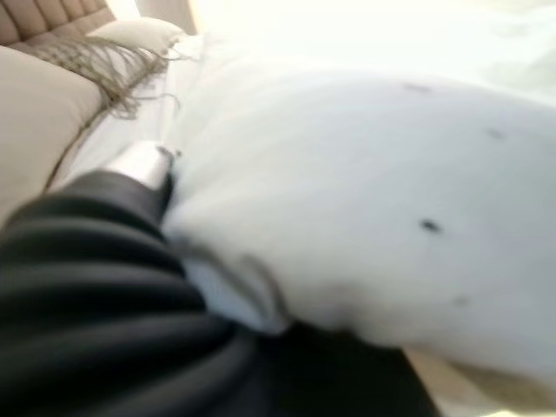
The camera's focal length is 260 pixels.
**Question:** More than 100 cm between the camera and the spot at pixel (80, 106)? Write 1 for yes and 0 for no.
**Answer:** 0

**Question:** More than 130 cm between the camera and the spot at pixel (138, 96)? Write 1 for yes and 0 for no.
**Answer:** 0

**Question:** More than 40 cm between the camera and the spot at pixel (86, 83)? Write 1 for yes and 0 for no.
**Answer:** 1

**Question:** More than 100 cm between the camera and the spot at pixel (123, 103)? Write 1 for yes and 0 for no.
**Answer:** 0

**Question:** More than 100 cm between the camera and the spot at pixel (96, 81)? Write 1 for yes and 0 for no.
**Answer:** 0

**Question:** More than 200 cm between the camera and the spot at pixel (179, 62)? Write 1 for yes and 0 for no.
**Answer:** 0

